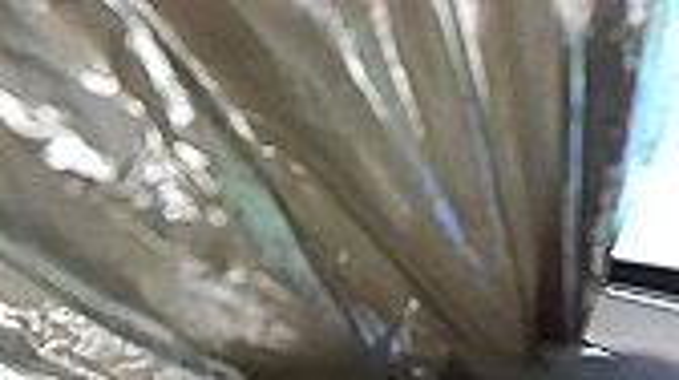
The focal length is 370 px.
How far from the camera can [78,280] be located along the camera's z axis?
0.306ft

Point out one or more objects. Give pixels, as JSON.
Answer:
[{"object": "trash bag", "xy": [333, 192]}]

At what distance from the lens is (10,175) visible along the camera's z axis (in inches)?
3.17

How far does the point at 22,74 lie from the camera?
80 millimetres

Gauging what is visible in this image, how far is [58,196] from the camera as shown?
0.280 feet

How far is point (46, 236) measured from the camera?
88mm

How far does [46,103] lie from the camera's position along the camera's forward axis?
8.3cm

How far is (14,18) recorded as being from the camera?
0.077 m
